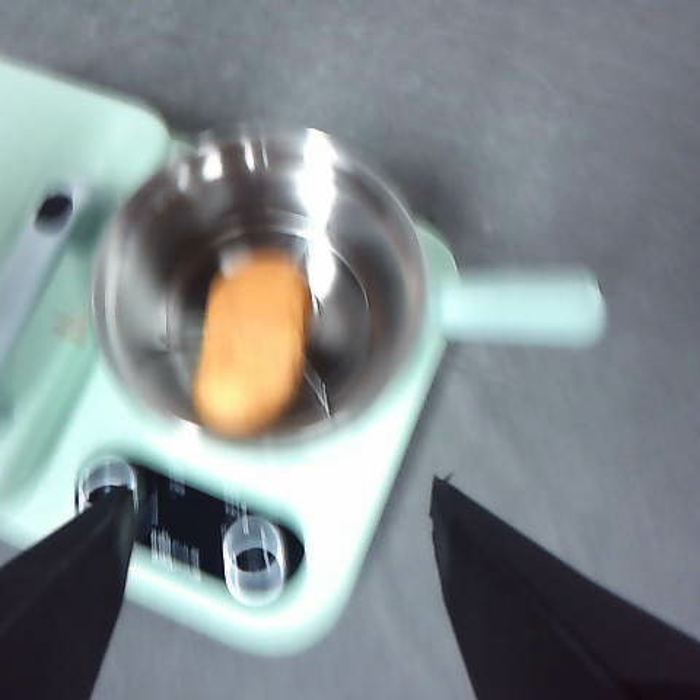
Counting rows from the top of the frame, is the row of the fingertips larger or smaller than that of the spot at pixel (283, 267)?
Larger.
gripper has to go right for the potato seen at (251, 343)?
no
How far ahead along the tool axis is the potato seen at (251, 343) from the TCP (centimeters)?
17.0cm.
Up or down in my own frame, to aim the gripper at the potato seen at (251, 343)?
Down.
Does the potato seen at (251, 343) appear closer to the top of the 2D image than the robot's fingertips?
Yes.
